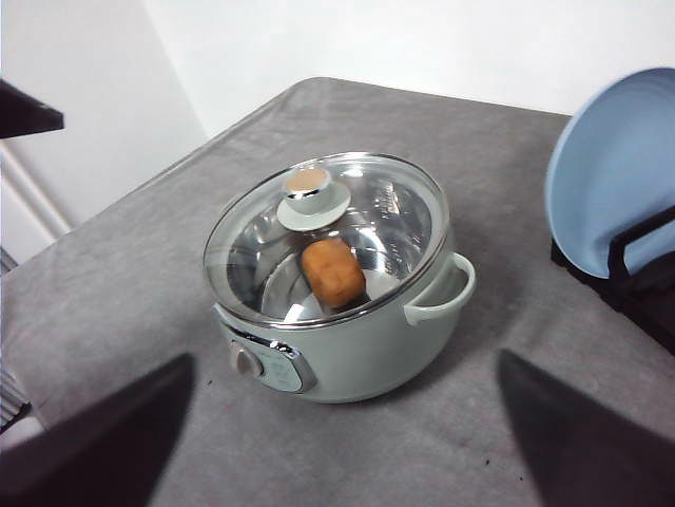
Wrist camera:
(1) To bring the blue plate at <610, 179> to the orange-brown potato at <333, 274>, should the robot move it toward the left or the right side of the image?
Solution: left
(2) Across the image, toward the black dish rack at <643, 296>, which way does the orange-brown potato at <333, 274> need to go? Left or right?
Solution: right
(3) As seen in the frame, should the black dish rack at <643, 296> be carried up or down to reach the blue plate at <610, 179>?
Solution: up
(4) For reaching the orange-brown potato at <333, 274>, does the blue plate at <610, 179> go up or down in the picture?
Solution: down
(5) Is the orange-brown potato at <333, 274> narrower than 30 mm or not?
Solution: No
